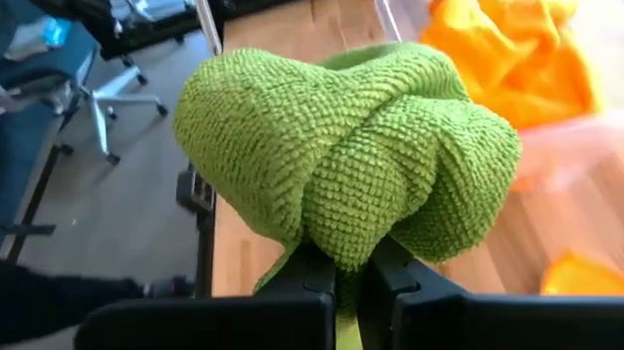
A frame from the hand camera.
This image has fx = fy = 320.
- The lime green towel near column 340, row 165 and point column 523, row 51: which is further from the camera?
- Point column 523, row 51
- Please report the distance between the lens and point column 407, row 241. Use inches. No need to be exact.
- 4 in
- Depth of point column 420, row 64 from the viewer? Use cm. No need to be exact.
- 9 cm
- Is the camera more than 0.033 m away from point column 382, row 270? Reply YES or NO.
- YES
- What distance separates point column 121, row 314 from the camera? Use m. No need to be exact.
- 0.03 m
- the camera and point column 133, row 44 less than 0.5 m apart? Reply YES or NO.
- NO
